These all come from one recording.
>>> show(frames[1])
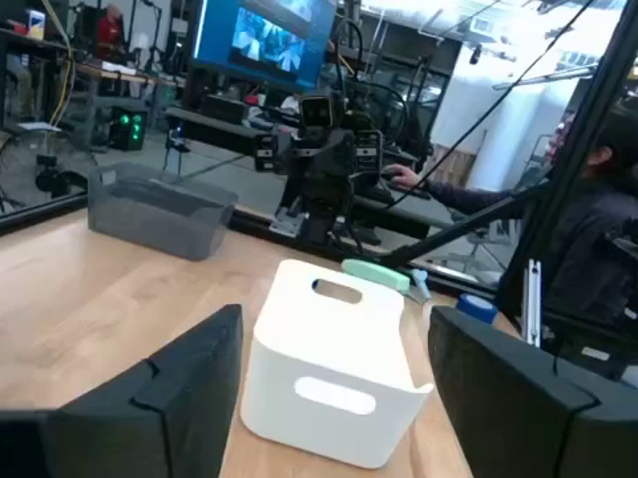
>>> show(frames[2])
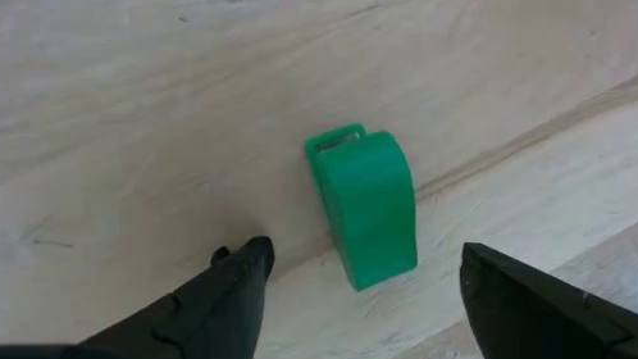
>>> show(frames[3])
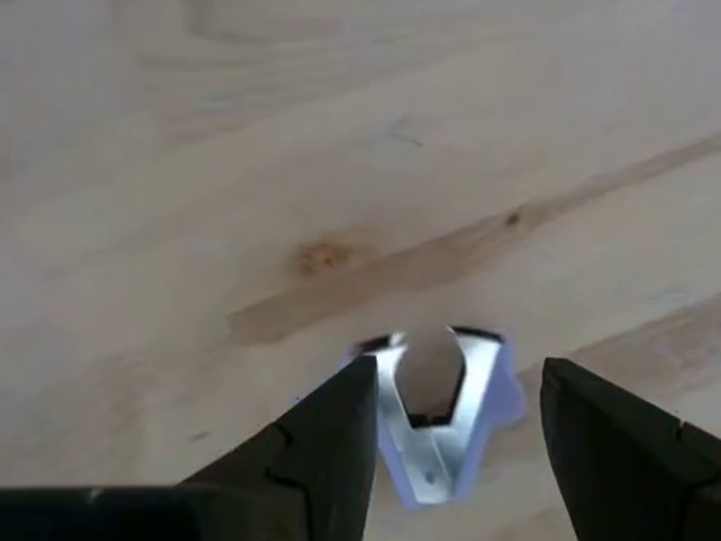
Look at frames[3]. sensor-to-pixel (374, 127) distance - 14.5 centimeters
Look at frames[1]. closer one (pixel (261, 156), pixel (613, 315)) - Pixel (261, 156)
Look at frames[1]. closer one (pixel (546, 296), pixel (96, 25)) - Pixel (546, 296)
